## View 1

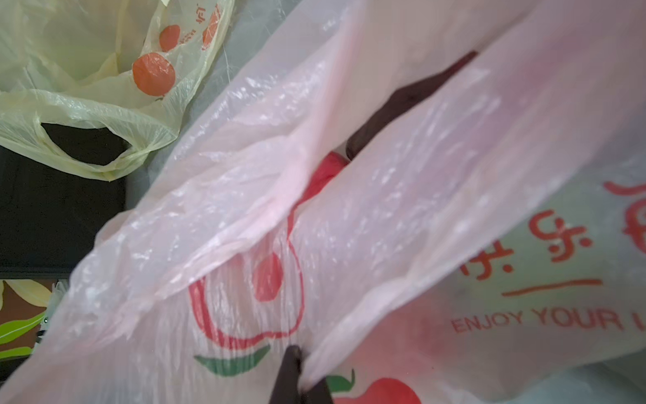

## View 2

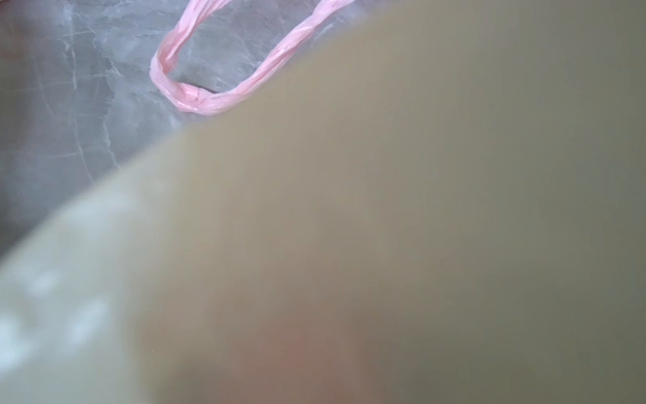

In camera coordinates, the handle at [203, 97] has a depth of 16.1 cm.
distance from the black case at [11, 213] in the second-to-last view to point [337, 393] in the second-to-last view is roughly 42.7 cm
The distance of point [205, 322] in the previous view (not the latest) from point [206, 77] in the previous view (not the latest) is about 35.0 cm.
